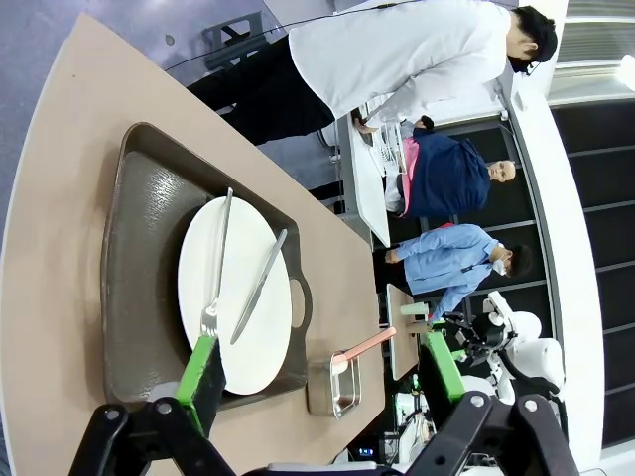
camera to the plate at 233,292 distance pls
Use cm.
45.1 centimetres
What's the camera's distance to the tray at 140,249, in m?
0.328 metres
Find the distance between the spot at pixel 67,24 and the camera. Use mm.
1000 millimetres
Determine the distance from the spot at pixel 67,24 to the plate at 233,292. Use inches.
55.7 inches
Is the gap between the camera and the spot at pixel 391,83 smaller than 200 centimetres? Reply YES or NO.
YES
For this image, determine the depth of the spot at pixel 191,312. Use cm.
36.3 centimetres
